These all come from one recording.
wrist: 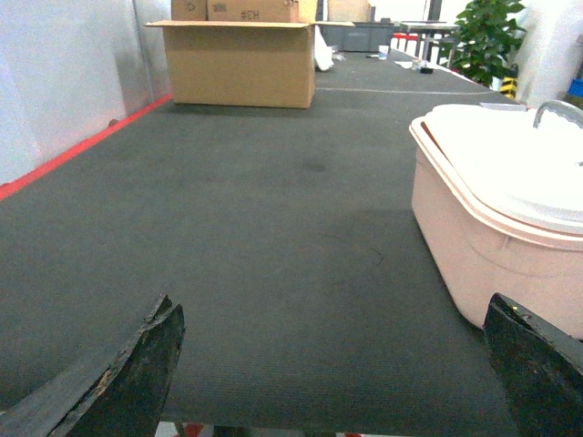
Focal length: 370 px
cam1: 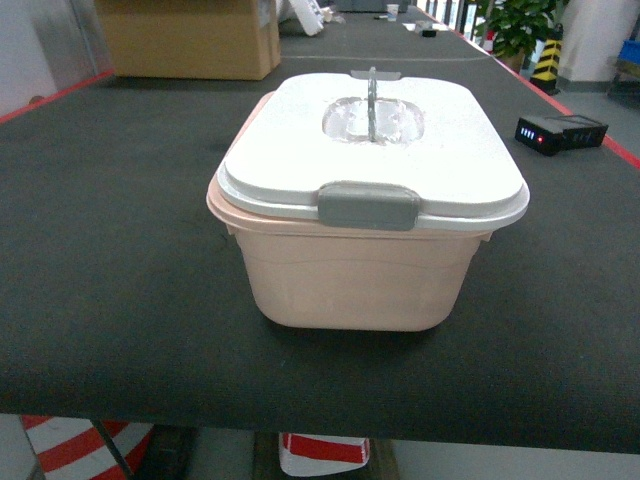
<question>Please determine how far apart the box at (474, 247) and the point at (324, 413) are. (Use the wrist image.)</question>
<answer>20.1 cm</answer>
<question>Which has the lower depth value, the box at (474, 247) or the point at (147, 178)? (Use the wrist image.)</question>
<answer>The box at (474, 247)</answer>
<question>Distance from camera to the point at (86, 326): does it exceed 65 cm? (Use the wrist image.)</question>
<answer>Nope</answer>
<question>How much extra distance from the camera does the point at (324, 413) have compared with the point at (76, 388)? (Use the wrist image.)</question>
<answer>25.2 cm</answer>
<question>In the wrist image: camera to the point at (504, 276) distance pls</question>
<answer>31.4 cm</answer>
